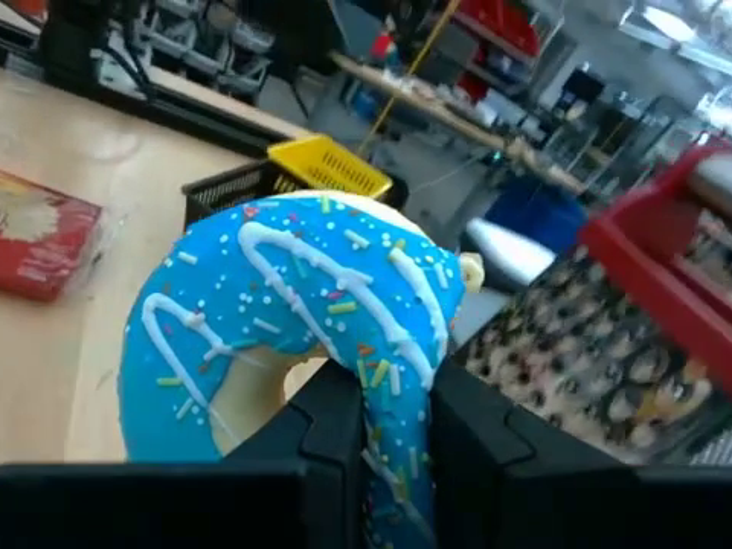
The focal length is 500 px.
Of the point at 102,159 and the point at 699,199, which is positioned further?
the point at 102,159

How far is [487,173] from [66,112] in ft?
9.812

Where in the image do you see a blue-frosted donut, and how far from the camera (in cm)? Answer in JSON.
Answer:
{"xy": [279, 311], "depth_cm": 8.8}

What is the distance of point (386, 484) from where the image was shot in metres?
0.080

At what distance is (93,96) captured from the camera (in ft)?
1.615

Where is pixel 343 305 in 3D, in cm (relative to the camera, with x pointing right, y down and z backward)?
(-0.4, 0.5, -8.4)

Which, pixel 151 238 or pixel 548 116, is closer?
pixel 151 238

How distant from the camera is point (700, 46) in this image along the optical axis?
14.289 feet

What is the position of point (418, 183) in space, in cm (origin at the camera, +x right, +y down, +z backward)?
(40.3, -71.1, -390.2)

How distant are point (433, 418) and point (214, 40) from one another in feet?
7.043

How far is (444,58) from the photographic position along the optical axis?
9.617ft

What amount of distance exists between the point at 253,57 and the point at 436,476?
2166 millimetres

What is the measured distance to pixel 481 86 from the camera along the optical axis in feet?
12.045

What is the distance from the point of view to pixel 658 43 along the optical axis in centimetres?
440.2

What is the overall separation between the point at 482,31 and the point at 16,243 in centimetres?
378.9

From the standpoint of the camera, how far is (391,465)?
79 mm

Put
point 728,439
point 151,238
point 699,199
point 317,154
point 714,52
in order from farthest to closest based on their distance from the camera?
1. point 714,52
2. point 317,154
3. point 151,238
4. point 699,199
5. point 728,439

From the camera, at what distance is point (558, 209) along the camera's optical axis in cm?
290.6
